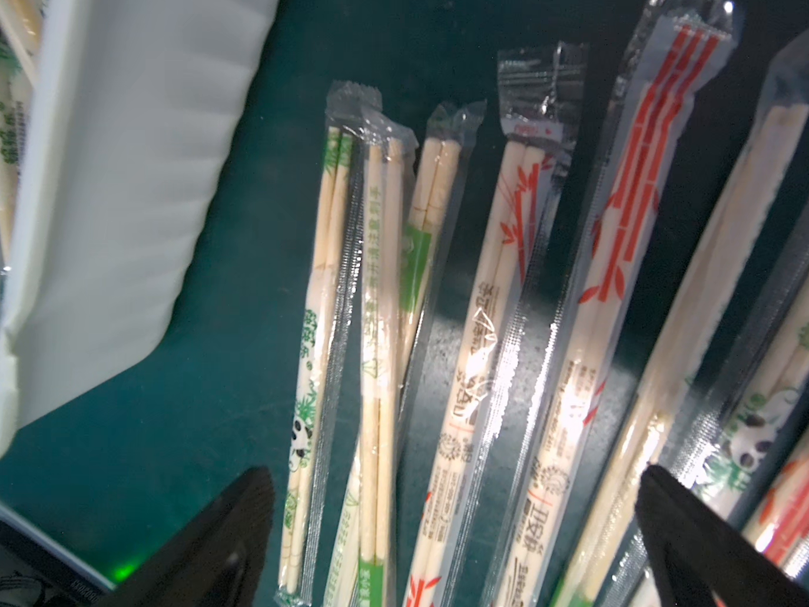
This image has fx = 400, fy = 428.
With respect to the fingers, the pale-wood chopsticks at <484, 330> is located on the right.
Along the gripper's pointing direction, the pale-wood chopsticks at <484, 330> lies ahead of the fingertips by 2 inches.
